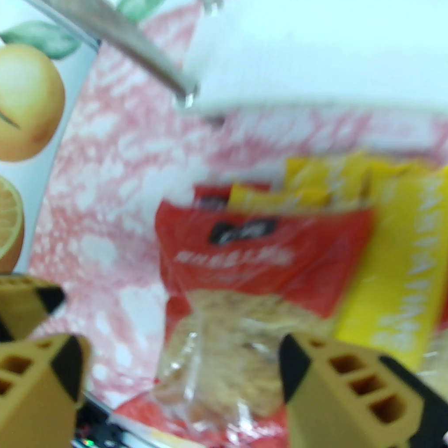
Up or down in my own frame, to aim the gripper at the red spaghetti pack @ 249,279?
Down.
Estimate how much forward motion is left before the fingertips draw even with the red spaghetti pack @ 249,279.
7.8 cm.
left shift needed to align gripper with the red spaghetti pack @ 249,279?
No.
